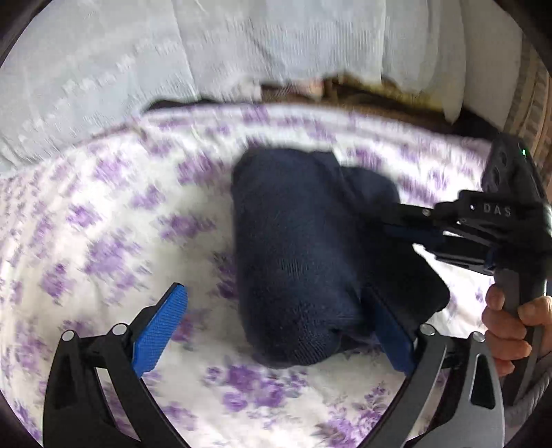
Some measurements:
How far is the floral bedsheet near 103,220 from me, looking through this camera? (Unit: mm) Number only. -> 205
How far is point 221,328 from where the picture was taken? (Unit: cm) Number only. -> 14.2
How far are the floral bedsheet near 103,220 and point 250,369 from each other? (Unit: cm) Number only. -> 24.1
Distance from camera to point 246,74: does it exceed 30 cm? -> yes
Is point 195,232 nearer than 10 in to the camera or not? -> yes
